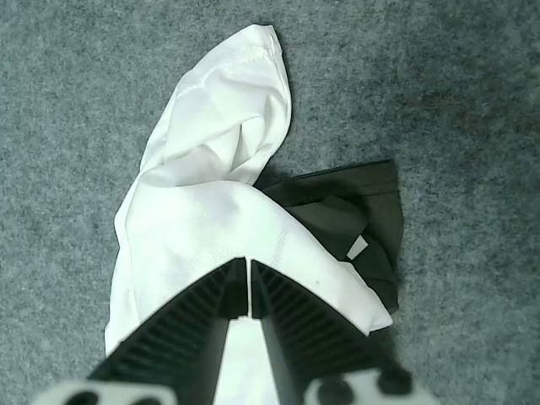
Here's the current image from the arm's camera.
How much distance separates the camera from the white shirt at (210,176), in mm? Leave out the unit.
226

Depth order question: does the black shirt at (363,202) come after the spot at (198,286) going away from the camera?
yes

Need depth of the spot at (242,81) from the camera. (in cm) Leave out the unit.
22.4

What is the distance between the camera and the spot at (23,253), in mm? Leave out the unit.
292

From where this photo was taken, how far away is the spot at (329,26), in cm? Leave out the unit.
22.9

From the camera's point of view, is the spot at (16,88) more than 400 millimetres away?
no

